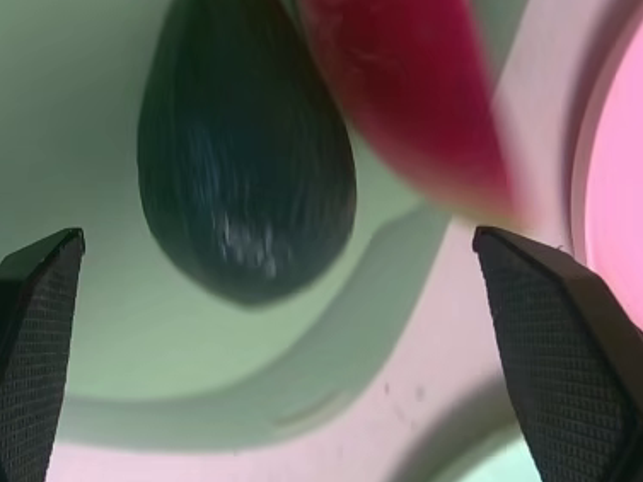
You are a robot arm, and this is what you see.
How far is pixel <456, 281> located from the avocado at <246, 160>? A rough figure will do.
4 inches
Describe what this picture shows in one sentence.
A blurry close-up shows a dark green, avocado-shaped object and a red object over a pale green dish, with a pink round item to the right and dark gripper fingers at both sides.
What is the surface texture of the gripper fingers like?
The dark gripper fingers have a fine, ridged or mesh-like texture.
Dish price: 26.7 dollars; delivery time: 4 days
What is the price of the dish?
The dish costs 26.7 dollars.
